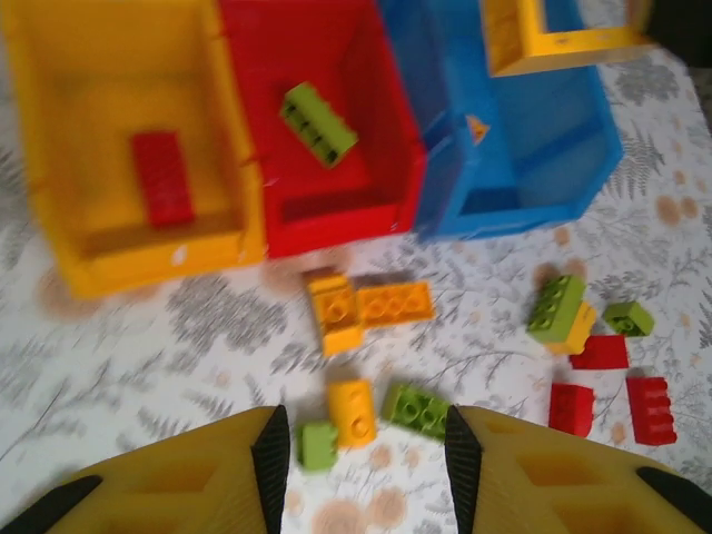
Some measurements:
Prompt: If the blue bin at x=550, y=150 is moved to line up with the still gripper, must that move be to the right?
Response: No

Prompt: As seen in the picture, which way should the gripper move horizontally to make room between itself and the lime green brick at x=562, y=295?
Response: Left

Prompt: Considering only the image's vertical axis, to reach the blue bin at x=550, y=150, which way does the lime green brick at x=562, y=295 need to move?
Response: Up

